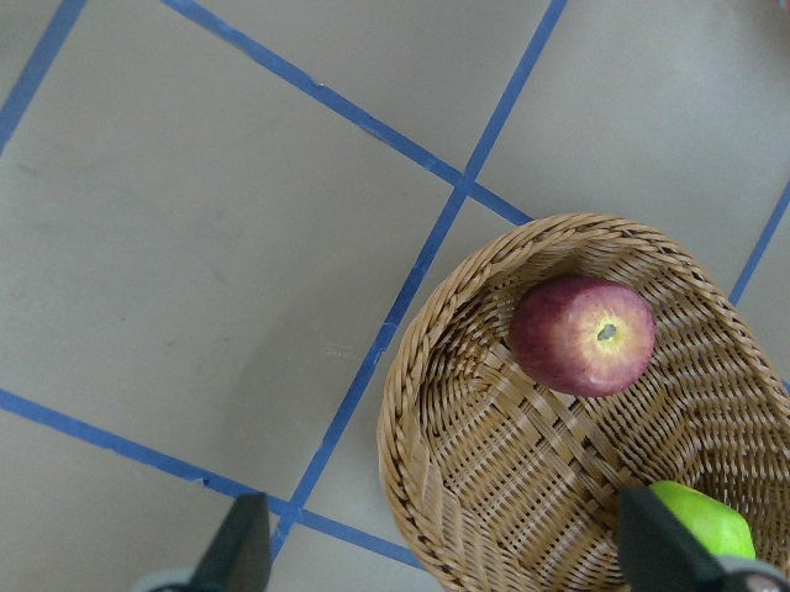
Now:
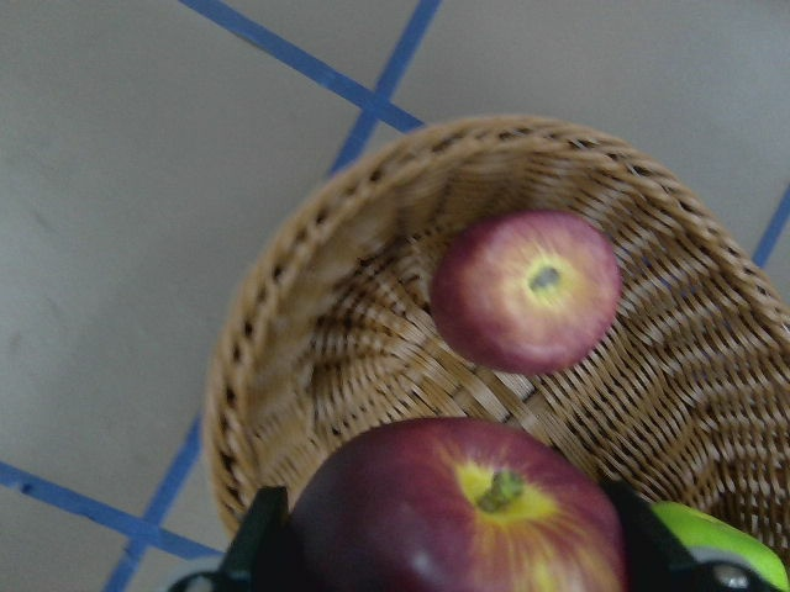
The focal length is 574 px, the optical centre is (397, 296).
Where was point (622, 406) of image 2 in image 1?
[636, 411]
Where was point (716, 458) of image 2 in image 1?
[699, 447]
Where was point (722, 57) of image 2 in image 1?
[716, 147]
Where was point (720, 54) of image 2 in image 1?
[714, 146]
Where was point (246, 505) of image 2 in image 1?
[404, 491]
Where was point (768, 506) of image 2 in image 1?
[736, 483]
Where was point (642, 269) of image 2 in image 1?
[658, 313]
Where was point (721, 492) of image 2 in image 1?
[702, 473]
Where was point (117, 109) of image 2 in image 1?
[278, 191]
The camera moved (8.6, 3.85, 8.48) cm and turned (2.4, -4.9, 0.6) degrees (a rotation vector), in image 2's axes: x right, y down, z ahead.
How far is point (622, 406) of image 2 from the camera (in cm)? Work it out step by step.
In image 1: (636, 411)
Lens distortion: small
With the camera's turn undone = (636, 411) rotated by (-2.4, 4.9, -0.6) degrees = (700, 439)
Shift in x = 700 - 622 = 78 px
Pixels from centre = 700 - 397 = 303 px
Depth = (focal length × move right - pixels from centre × move ahead) / shift = (574 × 8.6 - 303 × 8.48) / 78 = (4936.4 - 2569.44) / 78 = 2366.96 / 78 = 30.3 cm
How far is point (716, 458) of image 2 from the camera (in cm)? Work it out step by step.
In image 1: (699, 447)
Lens distortion: small
With the camera's turn undone = (699, 447) rotated by (-2.4, 4.9, -0.6) degrees = (771, 478)
Shift in x = 771 - 716 = 55 px
Pixels from centre = 771 - 397 = 374 px
Depth = (focal length × move right - pixels from centre × move ahead) / shift = (574 × 8.6 - 374 × 8.48) / 55 = (4936.4 - 3171.52) / 55 = 1764.88 / 55 = 32.1 cm
